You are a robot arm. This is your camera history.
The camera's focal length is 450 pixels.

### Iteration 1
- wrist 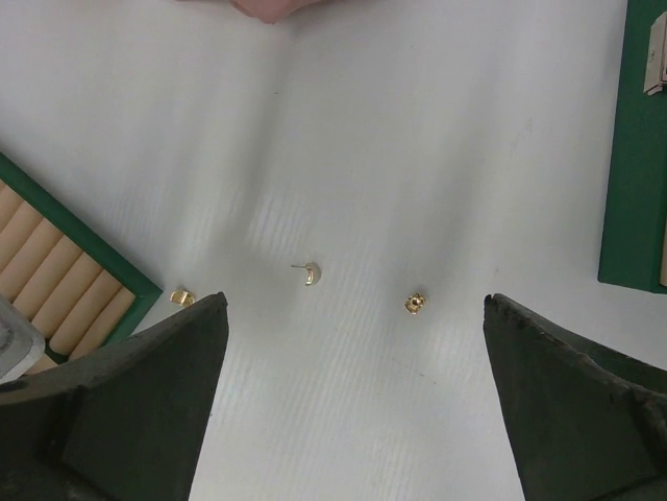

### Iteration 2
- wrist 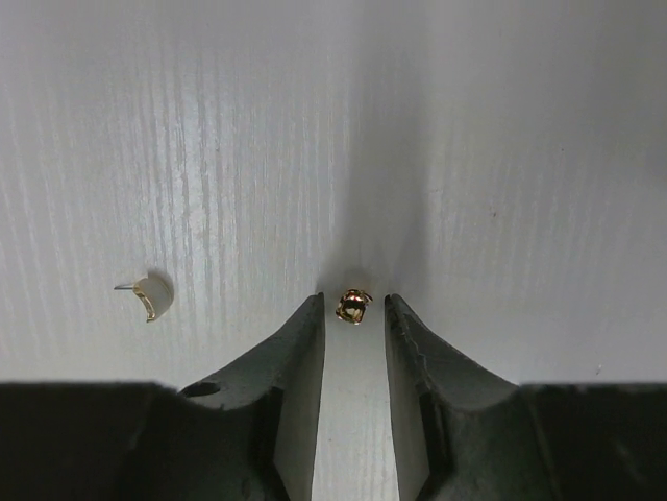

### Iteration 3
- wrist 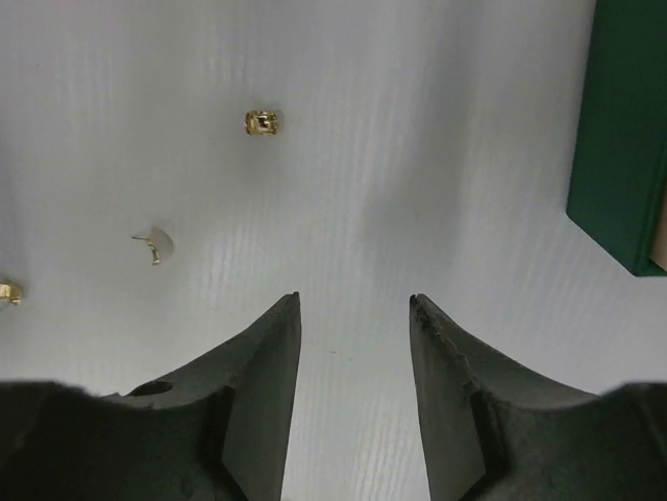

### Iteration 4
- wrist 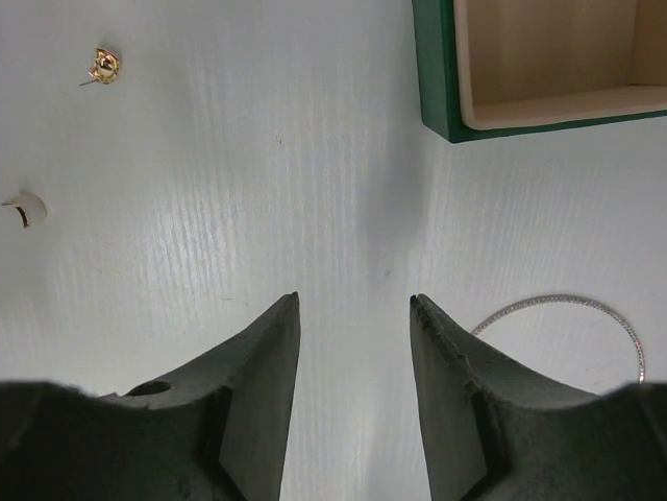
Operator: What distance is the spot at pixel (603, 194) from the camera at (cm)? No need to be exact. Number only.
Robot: 19
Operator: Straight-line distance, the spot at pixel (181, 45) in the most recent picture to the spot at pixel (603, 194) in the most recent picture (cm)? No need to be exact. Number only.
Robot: 19
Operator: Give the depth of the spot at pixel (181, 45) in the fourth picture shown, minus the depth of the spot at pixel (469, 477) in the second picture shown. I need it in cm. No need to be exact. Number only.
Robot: 13
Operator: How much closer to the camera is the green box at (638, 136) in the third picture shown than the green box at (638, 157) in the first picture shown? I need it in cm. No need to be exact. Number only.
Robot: 10
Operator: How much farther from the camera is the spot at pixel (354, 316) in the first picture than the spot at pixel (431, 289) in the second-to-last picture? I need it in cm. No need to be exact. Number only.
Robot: 8
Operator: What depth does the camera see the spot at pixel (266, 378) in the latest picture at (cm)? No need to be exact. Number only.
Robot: 9
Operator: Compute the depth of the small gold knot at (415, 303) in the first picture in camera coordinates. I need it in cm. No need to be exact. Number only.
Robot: 27
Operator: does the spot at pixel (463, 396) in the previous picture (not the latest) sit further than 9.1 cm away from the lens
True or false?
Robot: false
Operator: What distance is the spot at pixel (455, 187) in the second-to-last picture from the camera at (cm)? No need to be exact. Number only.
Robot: 18
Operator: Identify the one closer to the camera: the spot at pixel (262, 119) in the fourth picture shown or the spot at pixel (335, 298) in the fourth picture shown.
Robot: spot at pixel (262, 119) in the fourth picture shown
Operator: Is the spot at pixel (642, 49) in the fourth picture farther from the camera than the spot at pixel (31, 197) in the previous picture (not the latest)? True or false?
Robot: false
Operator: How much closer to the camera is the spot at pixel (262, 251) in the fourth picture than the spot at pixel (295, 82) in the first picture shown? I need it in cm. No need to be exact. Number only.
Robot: 7
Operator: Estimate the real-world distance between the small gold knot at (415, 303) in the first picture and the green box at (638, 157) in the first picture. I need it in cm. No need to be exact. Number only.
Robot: 14
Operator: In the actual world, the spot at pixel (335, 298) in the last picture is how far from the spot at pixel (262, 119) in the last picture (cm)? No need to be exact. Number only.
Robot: 9
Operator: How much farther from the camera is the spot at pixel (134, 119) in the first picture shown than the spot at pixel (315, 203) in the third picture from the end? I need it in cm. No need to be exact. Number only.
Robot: 16
